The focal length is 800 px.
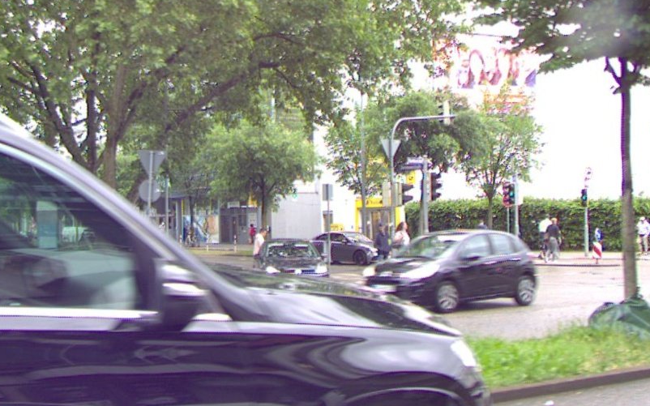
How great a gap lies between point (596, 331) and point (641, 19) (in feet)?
10.9

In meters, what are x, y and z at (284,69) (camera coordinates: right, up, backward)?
(-1.82, 5.29, -33.19)

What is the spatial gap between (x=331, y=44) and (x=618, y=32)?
17.4 metres

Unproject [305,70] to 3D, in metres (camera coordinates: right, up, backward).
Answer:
(-0.81, 4.42, -28.22)

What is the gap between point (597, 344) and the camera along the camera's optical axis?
9.14 meters

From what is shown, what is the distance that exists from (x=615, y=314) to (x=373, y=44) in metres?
16.3

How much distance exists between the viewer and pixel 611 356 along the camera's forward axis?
346 inches

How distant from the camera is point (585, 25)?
11.3m

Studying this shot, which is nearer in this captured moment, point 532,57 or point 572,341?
point 572,341

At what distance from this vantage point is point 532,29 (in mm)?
10399

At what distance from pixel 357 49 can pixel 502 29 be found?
1613 centimetres

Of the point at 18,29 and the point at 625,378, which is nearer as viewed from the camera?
the point at 625,378

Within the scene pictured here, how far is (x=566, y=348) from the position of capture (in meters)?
8.61

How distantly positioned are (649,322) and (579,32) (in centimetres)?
371

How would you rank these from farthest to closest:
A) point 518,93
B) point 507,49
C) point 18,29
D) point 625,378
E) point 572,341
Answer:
point 518,93
point 18,29
point 507,49
point 572,341
point 625,378

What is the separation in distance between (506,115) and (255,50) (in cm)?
1400

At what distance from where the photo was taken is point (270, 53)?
101 feet

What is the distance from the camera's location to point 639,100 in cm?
6799

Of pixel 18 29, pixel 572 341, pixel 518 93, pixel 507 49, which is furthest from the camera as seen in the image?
pixel 518 93

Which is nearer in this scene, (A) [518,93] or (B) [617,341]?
(B) [617,341]

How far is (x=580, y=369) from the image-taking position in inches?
311

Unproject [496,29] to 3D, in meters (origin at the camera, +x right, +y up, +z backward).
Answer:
(2.11, 2.16, -10.97)

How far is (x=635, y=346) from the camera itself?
9.27 m
